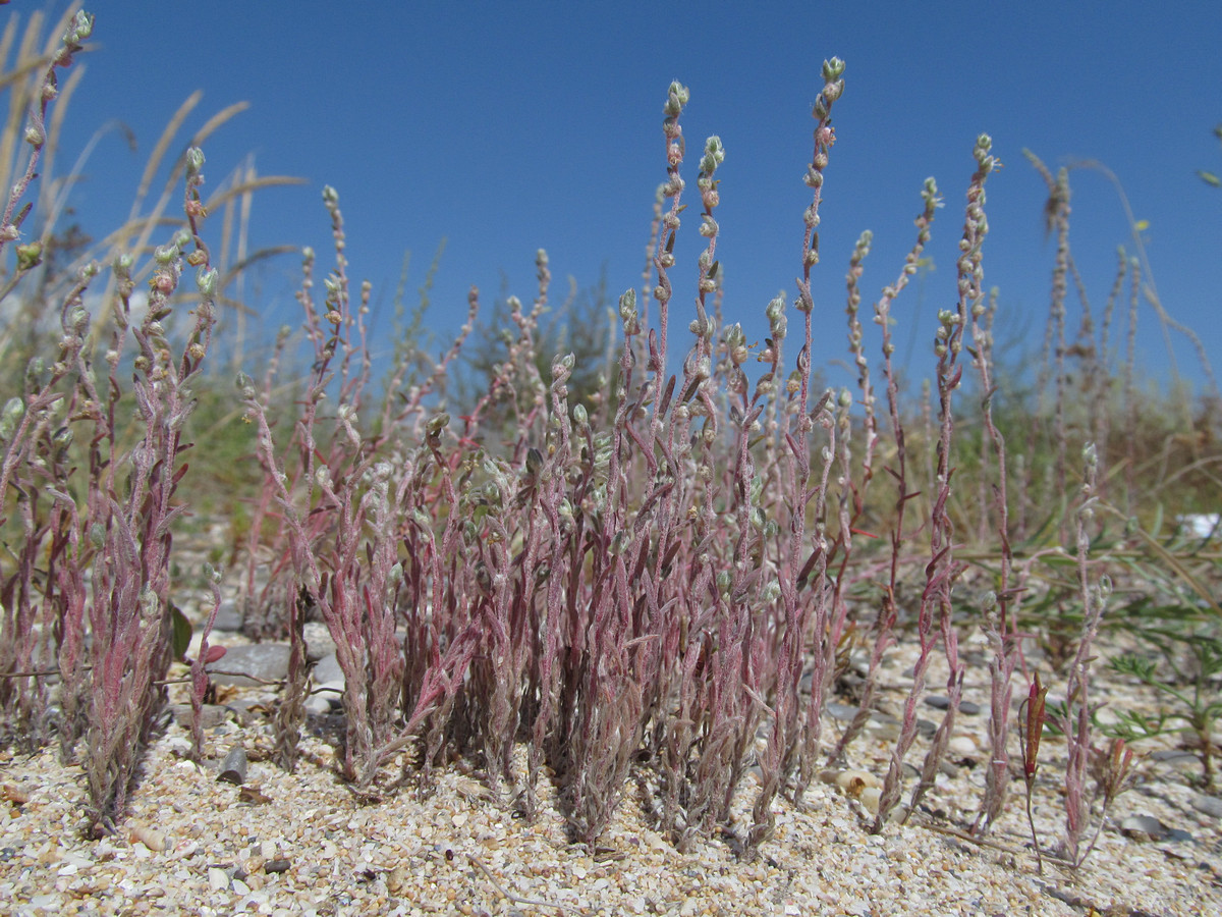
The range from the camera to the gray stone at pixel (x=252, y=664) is 29.2 centimeters.
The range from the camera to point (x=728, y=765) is 22.2 centimeters.
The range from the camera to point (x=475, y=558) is 23.5 centimeters.
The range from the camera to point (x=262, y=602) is 33.8 centimeters.
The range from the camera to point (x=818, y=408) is 21.9 centimeters.
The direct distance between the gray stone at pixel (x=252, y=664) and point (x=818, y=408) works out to 18.0 centimeters.
